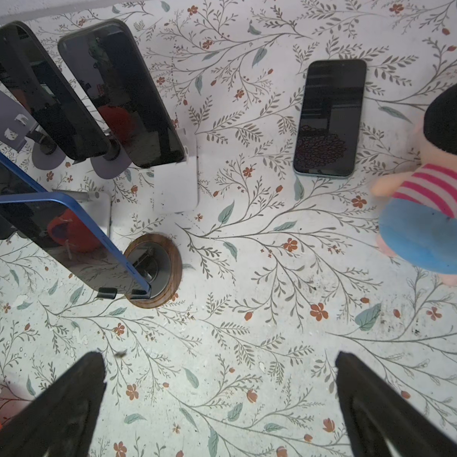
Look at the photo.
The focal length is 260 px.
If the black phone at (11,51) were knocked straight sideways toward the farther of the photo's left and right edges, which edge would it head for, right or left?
right

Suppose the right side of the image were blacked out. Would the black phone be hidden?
no

